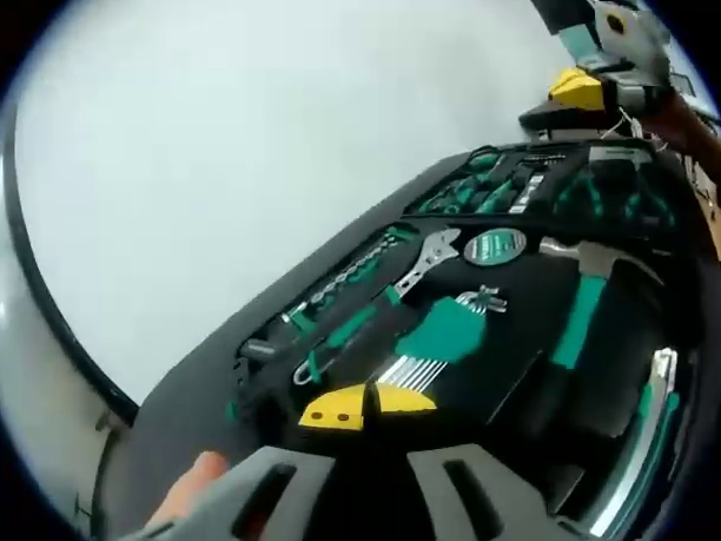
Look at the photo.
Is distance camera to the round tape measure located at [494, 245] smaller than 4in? No
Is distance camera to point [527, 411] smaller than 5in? Yes
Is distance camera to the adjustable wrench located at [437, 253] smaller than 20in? Yes
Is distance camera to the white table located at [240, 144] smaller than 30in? Yes
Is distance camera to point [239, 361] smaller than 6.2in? No
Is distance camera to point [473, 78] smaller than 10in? No
